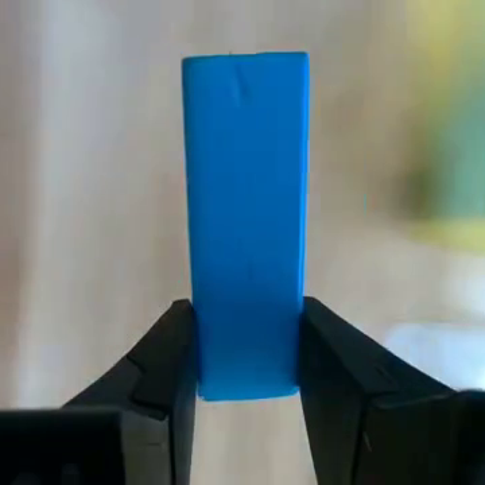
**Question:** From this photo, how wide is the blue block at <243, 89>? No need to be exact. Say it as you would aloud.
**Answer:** two centimetres

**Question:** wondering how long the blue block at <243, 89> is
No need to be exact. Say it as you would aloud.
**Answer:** seven centimetres

